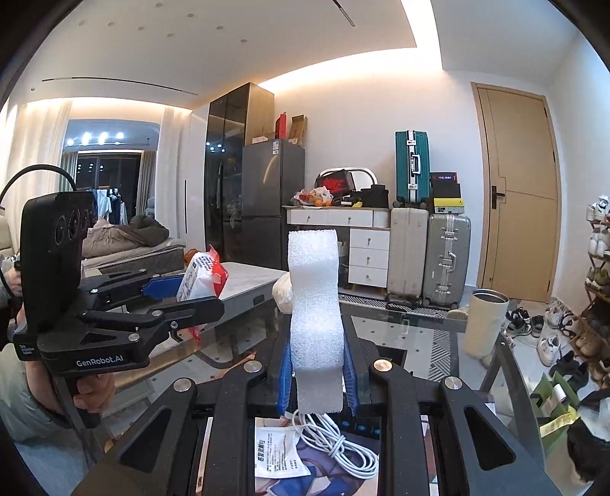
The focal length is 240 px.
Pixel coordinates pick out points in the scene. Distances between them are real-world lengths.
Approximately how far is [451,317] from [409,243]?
646 mm

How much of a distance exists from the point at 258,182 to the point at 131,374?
216.9 centimetres

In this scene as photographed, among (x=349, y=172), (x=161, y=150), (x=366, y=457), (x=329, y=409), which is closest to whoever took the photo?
(x=329, y=409)

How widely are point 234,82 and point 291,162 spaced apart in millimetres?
1548

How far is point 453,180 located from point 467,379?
5.659 ft

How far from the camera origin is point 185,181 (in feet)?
9.67

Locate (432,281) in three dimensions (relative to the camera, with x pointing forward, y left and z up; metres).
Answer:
(1.636, -0.886, -0.126)

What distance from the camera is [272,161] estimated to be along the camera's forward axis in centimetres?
207.7

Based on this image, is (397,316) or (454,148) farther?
(454,148)

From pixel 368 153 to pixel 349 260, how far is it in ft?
3.66

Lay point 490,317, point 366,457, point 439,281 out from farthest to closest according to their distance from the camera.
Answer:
point 439,281 → point 490,317 → point 366,457

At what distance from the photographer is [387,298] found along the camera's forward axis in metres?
1.82

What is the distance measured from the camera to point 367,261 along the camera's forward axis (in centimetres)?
190.2

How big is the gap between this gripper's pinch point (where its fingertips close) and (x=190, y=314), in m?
0.08

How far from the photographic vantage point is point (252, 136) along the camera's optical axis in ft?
7.68

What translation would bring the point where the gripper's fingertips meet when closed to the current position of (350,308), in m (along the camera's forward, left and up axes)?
(0.518, -0.095, -0.088)

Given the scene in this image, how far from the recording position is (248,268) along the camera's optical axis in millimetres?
1405

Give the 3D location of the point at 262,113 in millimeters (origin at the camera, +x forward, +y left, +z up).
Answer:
(2387, 660, 1850)

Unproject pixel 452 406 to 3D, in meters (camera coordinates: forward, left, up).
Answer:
(0.052, -0.041, -0.043)

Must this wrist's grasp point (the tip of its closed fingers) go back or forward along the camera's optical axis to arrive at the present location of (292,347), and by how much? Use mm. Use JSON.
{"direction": "back", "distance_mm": 37}

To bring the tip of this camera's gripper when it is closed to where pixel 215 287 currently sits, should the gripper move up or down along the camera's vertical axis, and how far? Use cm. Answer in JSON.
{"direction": "up", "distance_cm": 2.1}

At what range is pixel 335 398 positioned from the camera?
0.10 meters

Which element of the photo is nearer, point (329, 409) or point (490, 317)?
point (329, 409)

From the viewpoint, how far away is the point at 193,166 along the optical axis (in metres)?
2.82

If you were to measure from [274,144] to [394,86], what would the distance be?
4.623 feet

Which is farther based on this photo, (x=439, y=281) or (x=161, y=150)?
(x=161, y=150)

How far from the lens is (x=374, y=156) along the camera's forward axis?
6.915 feet
